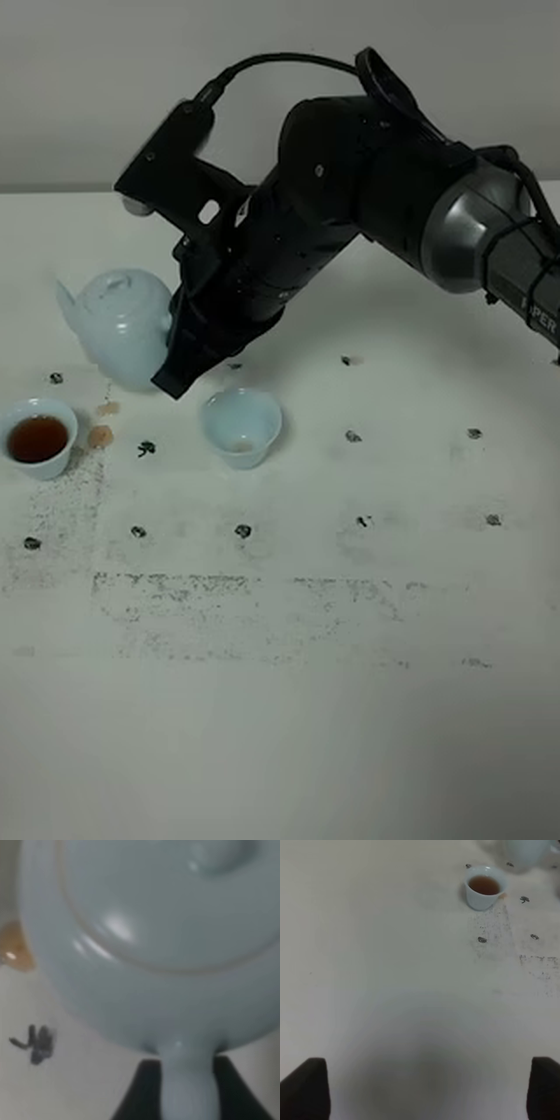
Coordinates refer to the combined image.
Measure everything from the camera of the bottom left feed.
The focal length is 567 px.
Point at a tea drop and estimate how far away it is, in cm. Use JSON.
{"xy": [13, 946], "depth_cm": 20.2}
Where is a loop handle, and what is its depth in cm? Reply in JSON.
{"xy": [191, 1108], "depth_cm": 9.2}
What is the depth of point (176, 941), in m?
0.118
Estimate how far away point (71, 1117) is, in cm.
19.1
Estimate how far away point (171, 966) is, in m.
0.117
